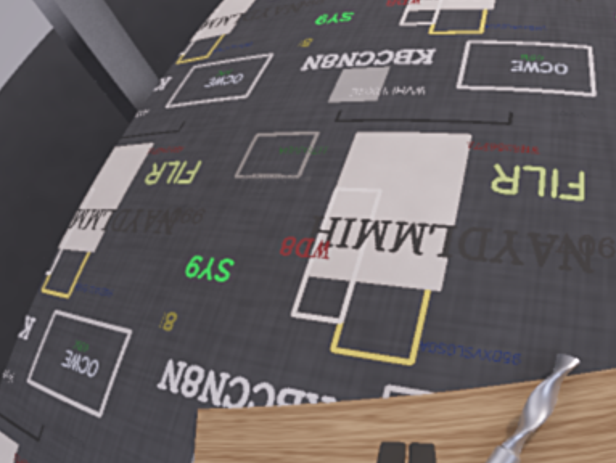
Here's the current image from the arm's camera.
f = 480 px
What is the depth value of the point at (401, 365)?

Around 21.2 centimetres

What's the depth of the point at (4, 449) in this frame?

Around 27.9 centimetres

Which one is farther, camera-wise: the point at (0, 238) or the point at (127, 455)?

The point at (0, 238)

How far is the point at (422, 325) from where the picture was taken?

Around 21.9 centimetres

